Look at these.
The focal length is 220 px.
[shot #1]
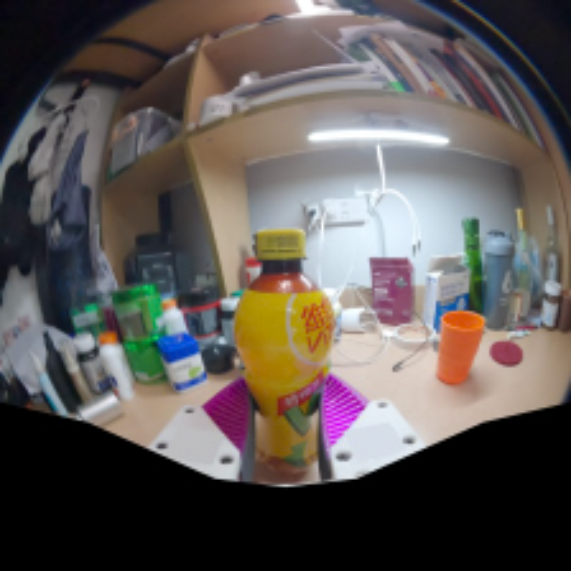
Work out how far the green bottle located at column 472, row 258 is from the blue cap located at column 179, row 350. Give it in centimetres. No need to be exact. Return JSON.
{"answer_cm": 64}
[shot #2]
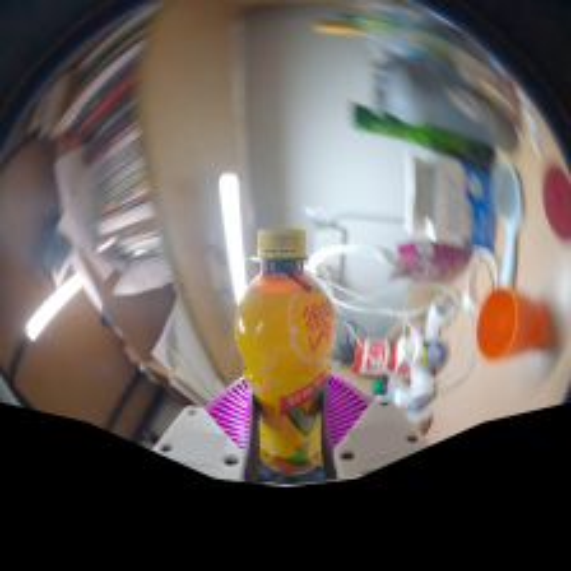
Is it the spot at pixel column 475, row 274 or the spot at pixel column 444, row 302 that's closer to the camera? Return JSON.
{"answer": "spot at pixel column 475, row 274"}
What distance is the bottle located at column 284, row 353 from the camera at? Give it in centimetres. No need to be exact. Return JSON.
{"answer_cm": 9}
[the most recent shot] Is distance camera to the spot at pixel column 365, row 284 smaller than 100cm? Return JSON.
{"answer": true}
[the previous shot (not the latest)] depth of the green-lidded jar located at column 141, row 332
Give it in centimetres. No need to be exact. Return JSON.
{"answer_cm": 30}
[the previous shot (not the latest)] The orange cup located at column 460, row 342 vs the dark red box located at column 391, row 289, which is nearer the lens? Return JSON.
{"answer": "orange cup"}
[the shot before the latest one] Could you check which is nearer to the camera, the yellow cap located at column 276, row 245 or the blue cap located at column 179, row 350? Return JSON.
{"answer": "yellow cap"}
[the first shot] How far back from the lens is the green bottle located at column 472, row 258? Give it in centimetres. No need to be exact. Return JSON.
{"answer_cm": 39}
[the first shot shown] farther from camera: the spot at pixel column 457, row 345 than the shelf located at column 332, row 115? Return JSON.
{"answer": false}
